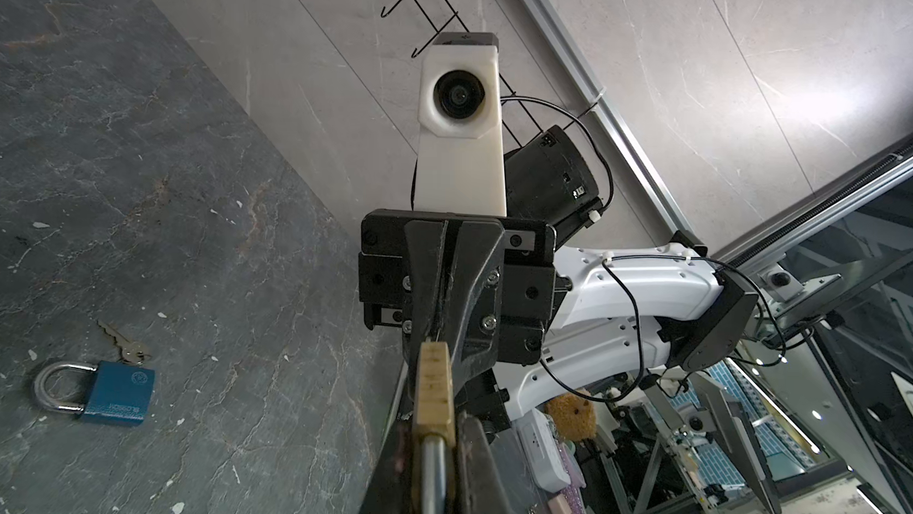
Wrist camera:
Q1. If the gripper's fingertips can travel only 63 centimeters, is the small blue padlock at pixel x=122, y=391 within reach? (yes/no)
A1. yes

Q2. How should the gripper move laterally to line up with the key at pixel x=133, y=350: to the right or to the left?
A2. left

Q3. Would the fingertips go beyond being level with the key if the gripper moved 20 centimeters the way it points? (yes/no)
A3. yes

